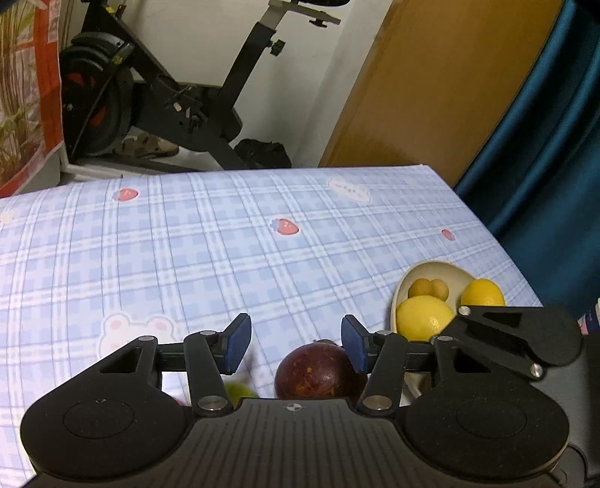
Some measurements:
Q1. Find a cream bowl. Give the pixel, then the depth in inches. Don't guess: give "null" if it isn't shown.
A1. column 431, row 268, 11.1 in

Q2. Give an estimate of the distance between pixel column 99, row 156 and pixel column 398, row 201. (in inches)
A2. Somewhere around 42.4 in.

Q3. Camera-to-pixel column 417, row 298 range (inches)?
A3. Maybe 8.4 in.

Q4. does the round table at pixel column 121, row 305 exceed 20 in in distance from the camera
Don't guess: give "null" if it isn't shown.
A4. null

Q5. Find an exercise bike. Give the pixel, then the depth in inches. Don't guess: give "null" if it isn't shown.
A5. column 210, row 109, 30.3 in

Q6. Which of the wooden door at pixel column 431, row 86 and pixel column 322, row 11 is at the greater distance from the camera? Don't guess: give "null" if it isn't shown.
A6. I'd go with pixel column 322, row 11.

